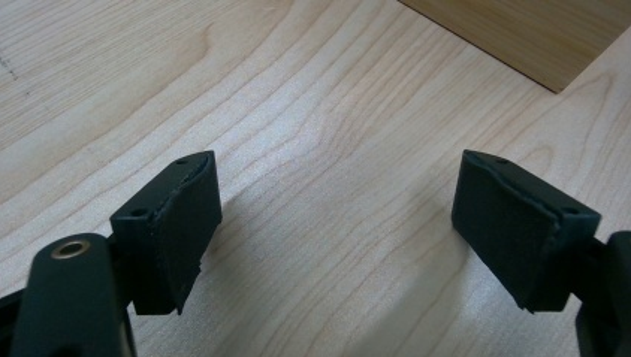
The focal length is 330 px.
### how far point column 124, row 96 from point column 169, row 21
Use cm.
4.2

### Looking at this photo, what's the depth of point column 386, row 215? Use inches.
4.0

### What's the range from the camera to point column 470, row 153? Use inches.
3.2

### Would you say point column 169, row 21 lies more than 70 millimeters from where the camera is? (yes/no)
Yes.

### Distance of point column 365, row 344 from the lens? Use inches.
3.4

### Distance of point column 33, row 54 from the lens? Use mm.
130

